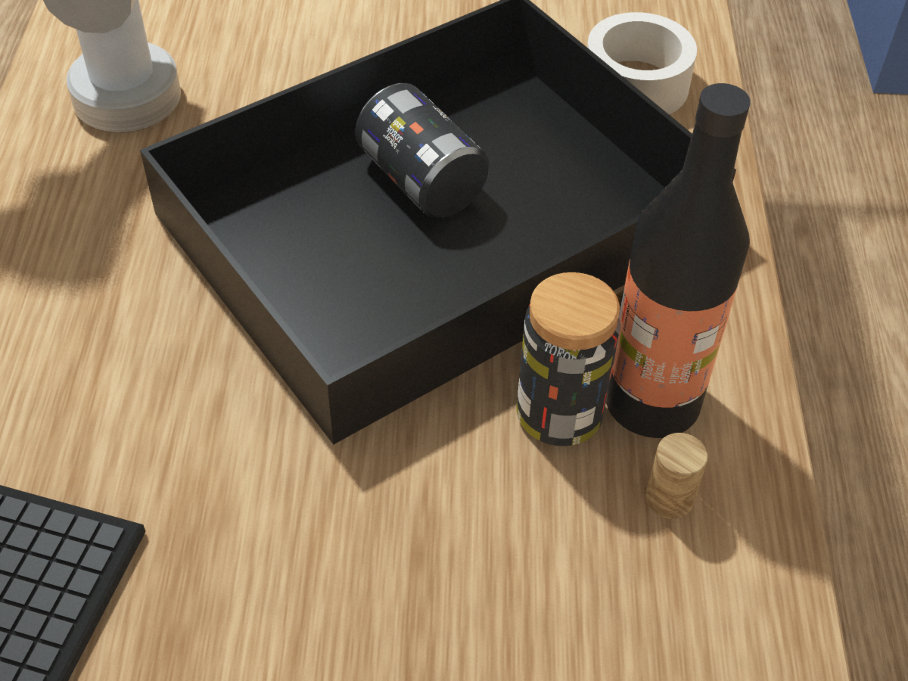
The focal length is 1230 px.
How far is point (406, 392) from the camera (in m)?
0.95
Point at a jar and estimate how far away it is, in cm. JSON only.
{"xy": [567, 358], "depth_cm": 85.0}
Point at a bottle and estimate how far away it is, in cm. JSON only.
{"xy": [682, 278], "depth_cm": 80.6}
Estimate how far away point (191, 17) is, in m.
1.27
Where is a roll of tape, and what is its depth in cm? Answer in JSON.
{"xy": [651, 48], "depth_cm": 122.1}
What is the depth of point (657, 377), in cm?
88.9
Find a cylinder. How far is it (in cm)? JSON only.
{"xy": [676, 475], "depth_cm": 85.7}
